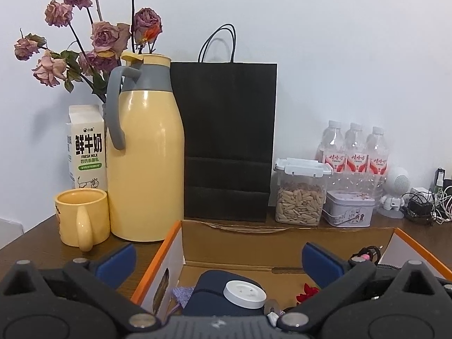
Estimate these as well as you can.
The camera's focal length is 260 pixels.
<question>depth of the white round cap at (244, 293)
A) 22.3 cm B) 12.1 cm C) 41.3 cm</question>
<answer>A) 22.3 cm</answer>
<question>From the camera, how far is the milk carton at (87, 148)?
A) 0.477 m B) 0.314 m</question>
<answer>A) 0.477 m</answer>
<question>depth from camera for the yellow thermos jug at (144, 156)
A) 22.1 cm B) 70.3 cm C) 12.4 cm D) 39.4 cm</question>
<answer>D) 39.4 cm</answer>
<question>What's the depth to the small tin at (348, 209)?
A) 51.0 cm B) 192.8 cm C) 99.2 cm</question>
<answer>A) 51.0 cm</answer>
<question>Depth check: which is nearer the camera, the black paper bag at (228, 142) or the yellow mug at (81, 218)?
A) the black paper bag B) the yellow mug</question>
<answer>B) the yellow mug</answer>
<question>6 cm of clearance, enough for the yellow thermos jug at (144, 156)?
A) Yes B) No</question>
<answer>B) No</answer>
